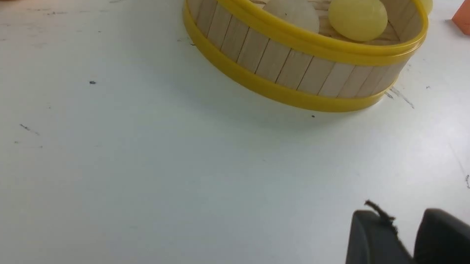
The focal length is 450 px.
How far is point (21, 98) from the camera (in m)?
0.301
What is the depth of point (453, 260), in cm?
9.6
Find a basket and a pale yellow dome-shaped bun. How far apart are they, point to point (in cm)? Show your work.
Basket: at (320, 71), depth ≈ 35.3 cm
Pale yellow dome-shaped bun: at (357, 13), depth ≈ 40.7 cm
Difference across the image ≈ 7.5 cm
Depth difference = 40.7 - 35.3 = 5.4 cm
Total distance = sqrt(difference across the image^2 + depth difference^2) = sqrt(7.5^2 + 5.4^2) = 9.2 cm
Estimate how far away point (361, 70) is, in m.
0.357
